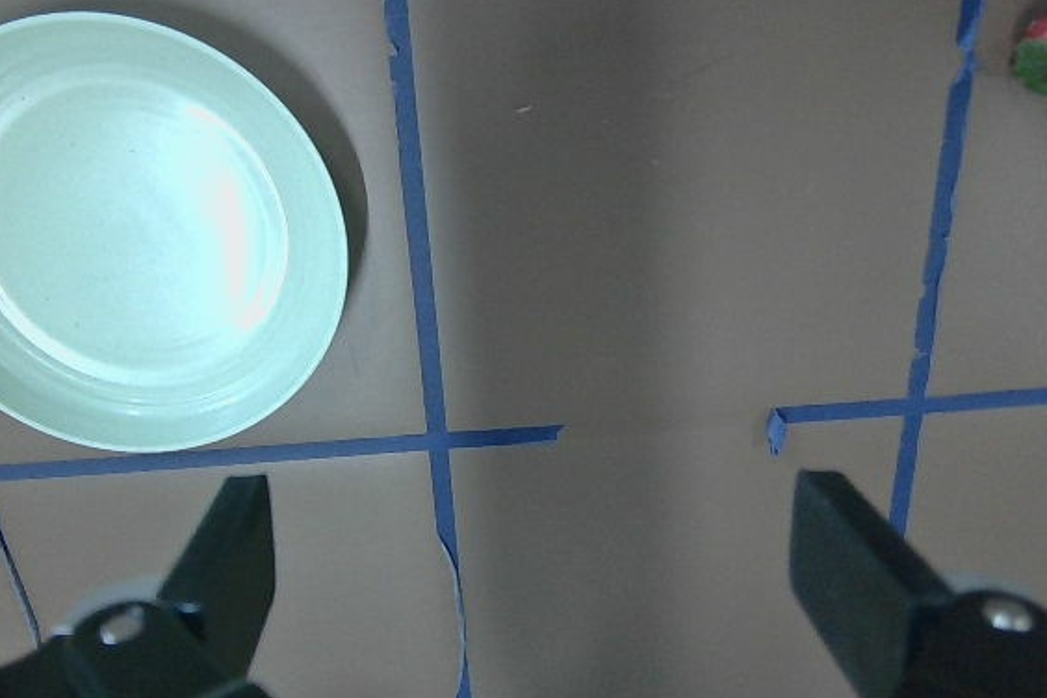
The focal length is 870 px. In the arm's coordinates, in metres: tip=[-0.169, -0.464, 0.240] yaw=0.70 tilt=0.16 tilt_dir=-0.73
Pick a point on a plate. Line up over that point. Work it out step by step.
Plate: pixel (112, 231)
Spot straight below the gripper: (491, 177)
Error right in the image ~ -0.169 m
Error up in the image ~ -0.019 m
Image right, in the arm's axes = (cos(yaw), sin(yaw)) = (cos(0.70), sin(0.70)) = (0.765, 0.644)
Image up, in the arm's axes = (-sin(yaw), cos(yaw)) = (-0.644, 0.765)
Move = error right * image right + error up * image up = -0.169 * (0.765, 0.644) + (-0.019) * (-0.644, 0.765) = (-0.117, -0.123) m
Target = tip + move = (-0.169, -0.464) + (-0.117, -0.123) = (-0.286, -0.587) m
Distance to move = sqrt((-0.117)**2 + (-0.123)**2) = 0.170 m
Already lined up (within 0.02 m)? 0.170 >= 0.02, so no
